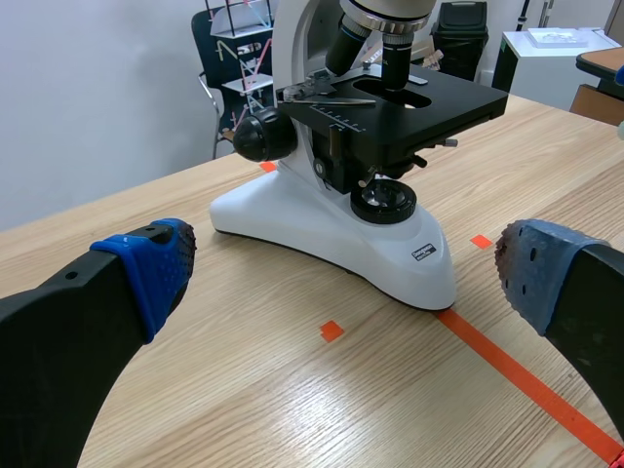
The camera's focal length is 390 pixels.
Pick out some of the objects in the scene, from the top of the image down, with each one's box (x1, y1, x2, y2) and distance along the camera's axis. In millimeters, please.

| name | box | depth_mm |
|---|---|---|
| white microscope | [210, 0, 507, 311] | 284 |
| black trash bin | [432, 1, 488, 81] | 1873 |
| black chair | [191, 11, 272, 147] | 1374 |

